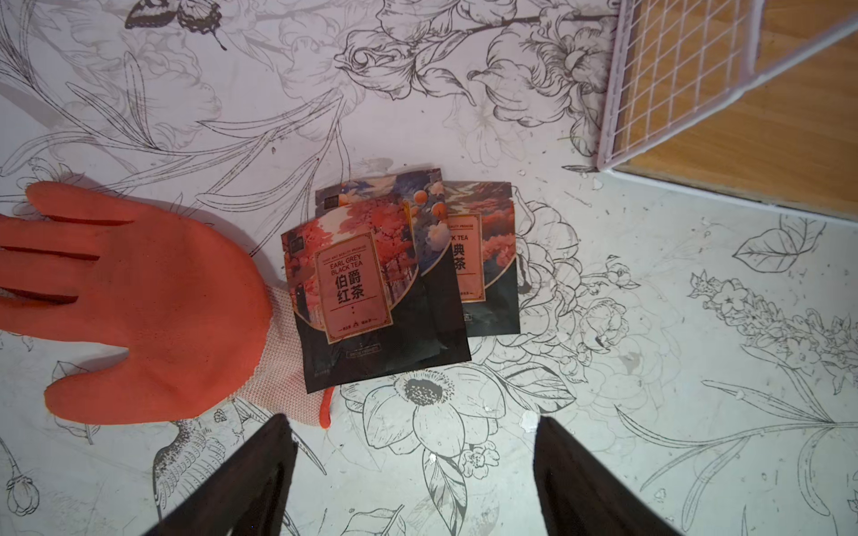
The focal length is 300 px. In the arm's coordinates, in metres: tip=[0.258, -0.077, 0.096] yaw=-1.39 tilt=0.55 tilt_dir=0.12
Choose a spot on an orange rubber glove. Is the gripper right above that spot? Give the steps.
Orange rubber glove: at (159, 287)
Where the gripper would land: (411, 374)
Error right in the image ≈ -0.142 m
Error up in the image ≈ 0.044 m
Image right, in the arm's axes = (cos(yaw), sin(yaw)) = (cos(-1.39), sin(-1.39)) = (0.180, -0.984)
Image up, in the arm's axes = (-sin(yaw), cos(yaw)) = (0.984, 0.180)
Move = error right * image right + error up * image up = -0.142 * (0.180, -0.984) + 0.044 * (0.984, 0.180) = (0.018, 0.148) m
Target = tip + move = (0.258, -0.077) + (0.018, 0.148) = (0.276, 0.071) m
Distance to move = sqrt(0.018^2 + 0.148^2) = 0.149 m
Lined up (within 0.02 m)? 0.149 >= 0.02, so no
